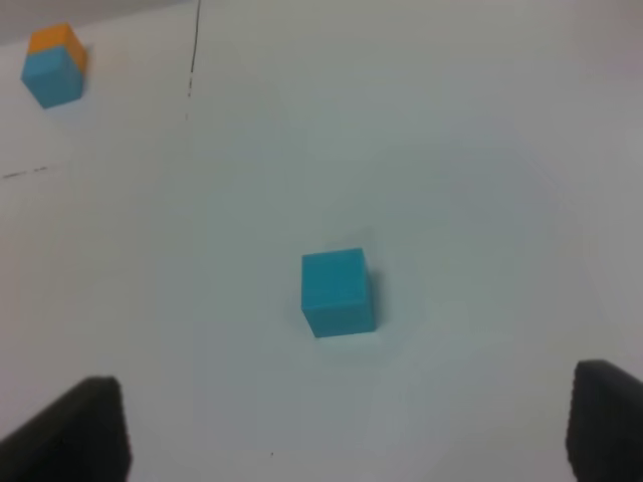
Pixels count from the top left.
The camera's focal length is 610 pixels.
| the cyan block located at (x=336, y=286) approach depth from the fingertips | 23.5 cm |
